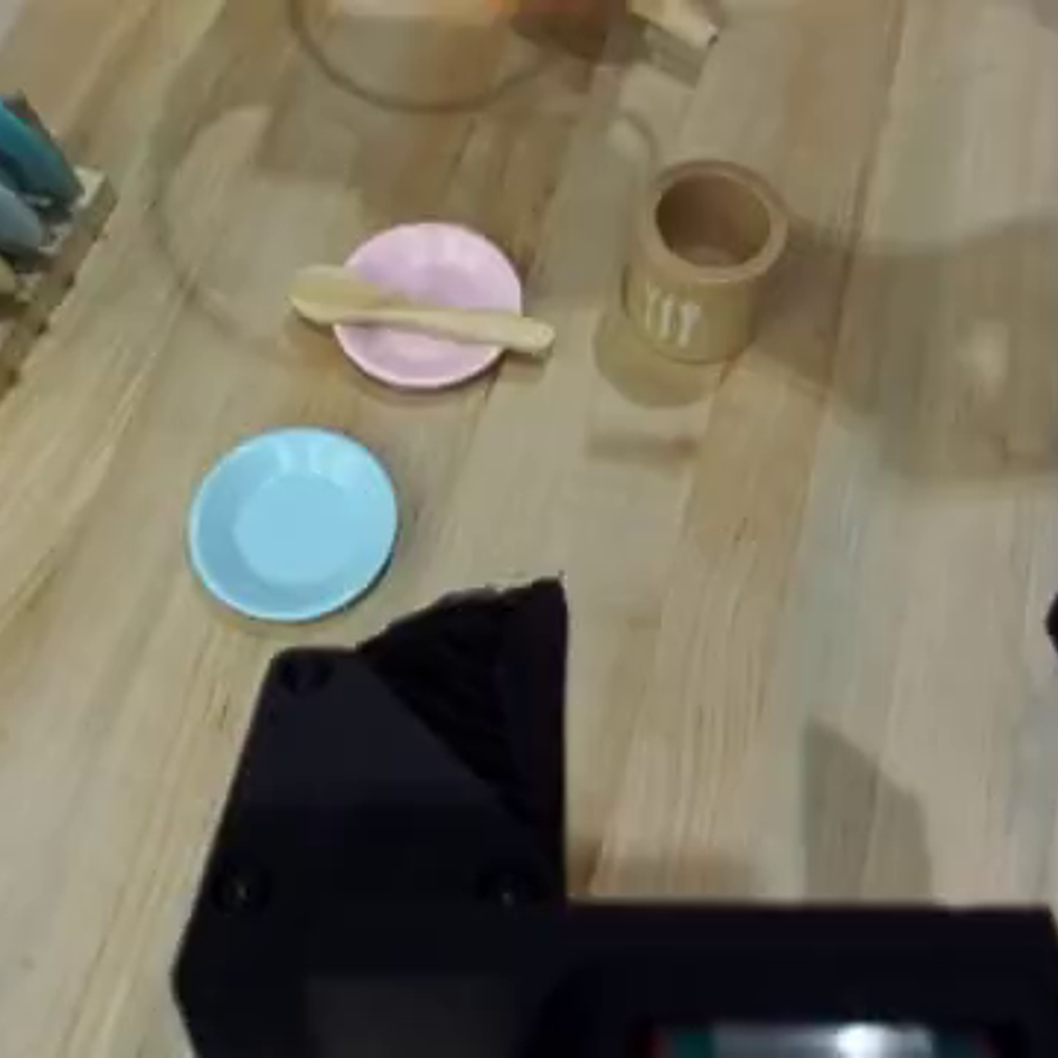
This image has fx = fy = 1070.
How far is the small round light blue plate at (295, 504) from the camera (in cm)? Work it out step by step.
Real size ≈ 7.8 cm
Edges: (189, 526), (395, 526)
Size in the image = 395 − 189 = 206 px
Distance from the camera = focal length × real size ÷ size in the image = 1070 × 7.8 ÷ 206 = 40.5 cm
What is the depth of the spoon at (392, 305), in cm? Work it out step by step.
Real size ≈ 10.9 cm
Edges: (293, 290), (554, 330)
Size in the image = √((554 − 293)² + (330 − 290)²) = 264 px
Distance from the camera = focal length × real size ÷ size in the image = 1070 × 10.9 ÷ 264 = 44.2 cm
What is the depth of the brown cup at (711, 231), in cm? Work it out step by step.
Real size ≈ 7.6 cm
Edges: (668, 353), (735, 164)
Size in the image = √((735 − 668)² + (353 − 164)²) = 201 px
Distance from the camera = focal length × real size ÷ size in the image = 1070 × 7.6 ÷ 201 = 40.5 cm
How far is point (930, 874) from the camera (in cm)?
37.8
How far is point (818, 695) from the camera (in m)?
0.400
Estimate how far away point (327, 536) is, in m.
0.414
